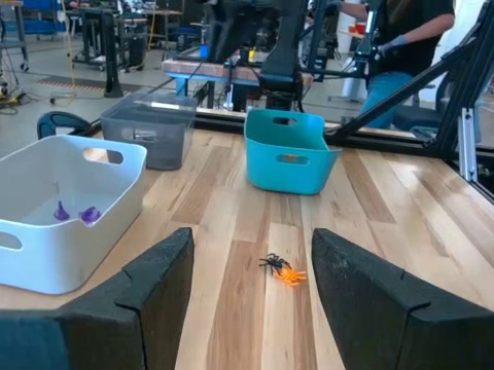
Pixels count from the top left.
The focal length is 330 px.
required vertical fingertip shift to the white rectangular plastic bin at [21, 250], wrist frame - down: 0.089 m
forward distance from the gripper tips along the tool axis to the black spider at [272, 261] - 0.226 m
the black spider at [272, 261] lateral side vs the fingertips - right
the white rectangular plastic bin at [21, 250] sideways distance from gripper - left: 0.183 m
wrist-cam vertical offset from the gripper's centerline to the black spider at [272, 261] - down: 0.149 m
